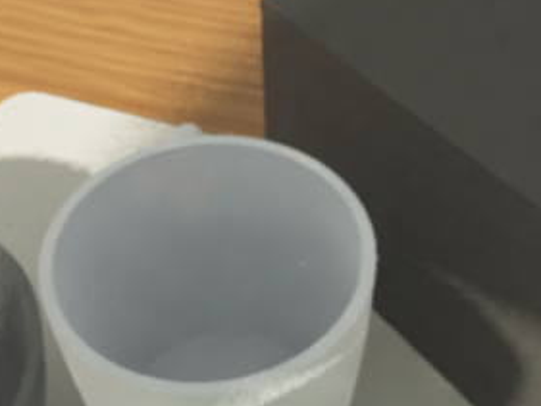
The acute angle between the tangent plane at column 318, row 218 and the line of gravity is 1 deg.
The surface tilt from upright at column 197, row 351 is 90 deg.
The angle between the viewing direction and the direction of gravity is 43 deg.
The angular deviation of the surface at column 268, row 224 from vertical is 3 deg.
